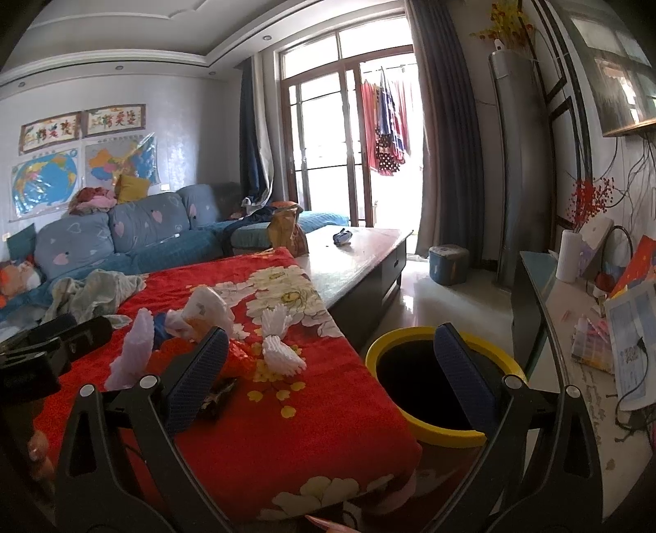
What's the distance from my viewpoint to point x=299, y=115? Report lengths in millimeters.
2655
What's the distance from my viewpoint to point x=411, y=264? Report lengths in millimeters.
2190
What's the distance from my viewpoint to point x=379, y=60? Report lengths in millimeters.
2028
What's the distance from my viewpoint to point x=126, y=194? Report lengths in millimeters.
2117
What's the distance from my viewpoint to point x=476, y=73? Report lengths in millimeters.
1334
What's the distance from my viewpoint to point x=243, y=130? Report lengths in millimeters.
2656
